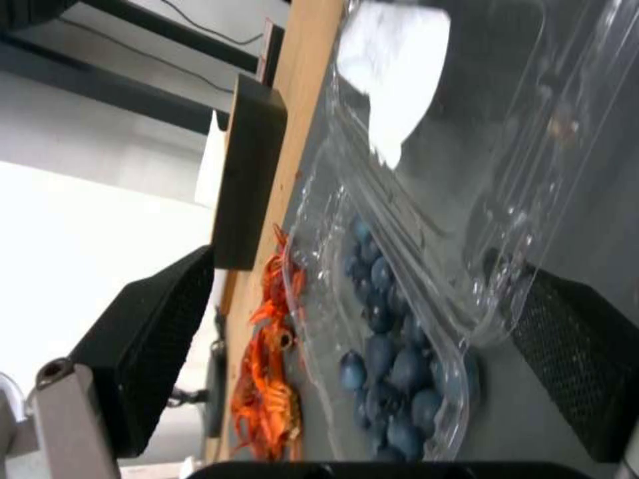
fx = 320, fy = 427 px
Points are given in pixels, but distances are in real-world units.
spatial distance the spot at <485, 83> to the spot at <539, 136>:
1.5 inches
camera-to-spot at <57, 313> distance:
26.9 inches
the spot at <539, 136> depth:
5.2 inches
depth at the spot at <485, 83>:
6.3 inches
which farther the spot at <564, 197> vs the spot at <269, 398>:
the spot at <269, 398>
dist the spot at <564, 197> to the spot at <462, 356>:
2.6 inches
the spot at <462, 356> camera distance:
6.0 inches
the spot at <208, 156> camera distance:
20.8 inches
